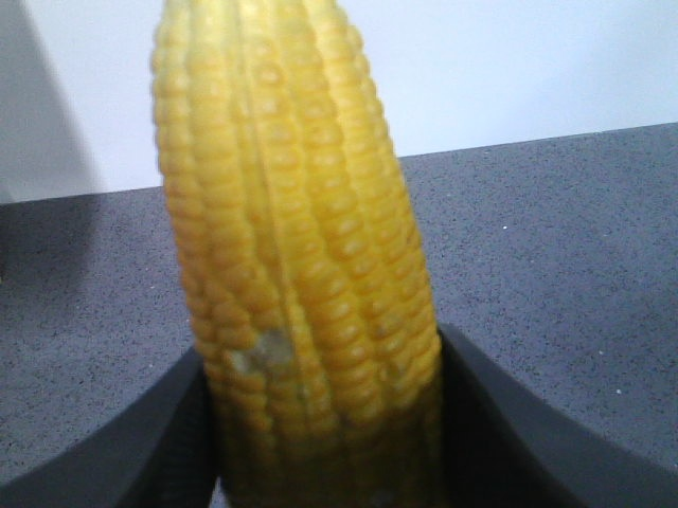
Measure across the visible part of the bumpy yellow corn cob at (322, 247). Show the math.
Real size ≈ 4.3 cm
Edge pixels: (182, 276), (417, 229)
Size in the image = √((417 − 182)² + (276 − 229)²) = 240 px
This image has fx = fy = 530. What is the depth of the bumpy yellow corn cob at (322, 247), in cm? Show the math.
Distance = focal length × real size ÷ size in the image = 530 × 4.3 ÷ 240 = 9.5 cm
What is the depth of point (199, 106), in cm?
8.5
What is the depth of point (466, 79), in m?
0.533
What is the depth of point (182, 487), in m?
0.085
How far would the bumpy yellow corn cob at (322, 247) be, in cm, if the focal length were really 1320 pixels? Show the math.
Distance = focal length × real size ÷ size in the image = 1320 × 4.3 ÷ 240 = 23.6 cm
